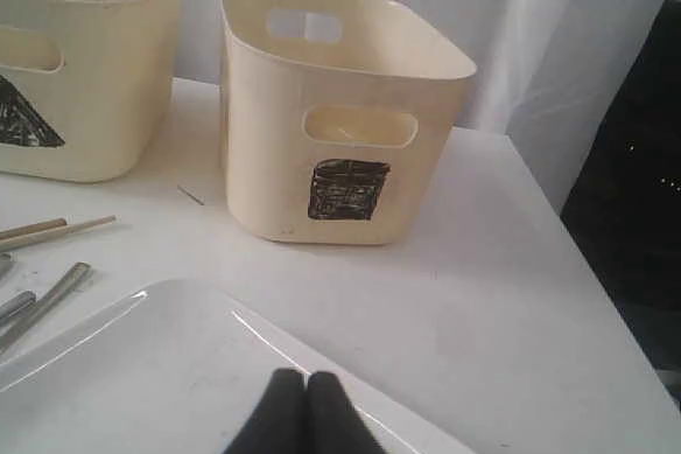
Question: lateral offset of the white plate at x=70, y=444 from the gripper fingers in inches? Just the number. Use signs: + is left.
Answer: 4

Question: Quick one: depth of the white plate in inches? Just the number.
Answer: 11

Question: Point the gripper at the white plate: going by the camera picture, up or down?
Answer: down

